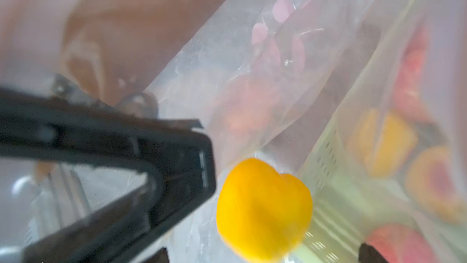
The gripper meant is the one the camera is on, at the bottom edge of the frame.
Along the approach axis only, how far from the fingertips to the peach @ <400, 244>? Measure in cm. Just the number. 7.2
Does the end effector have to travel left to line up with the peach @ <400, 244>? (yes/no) No.
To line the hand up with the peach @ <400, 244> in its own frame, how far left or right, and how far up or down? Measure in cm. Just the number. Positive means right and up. [11.0, -8.2]
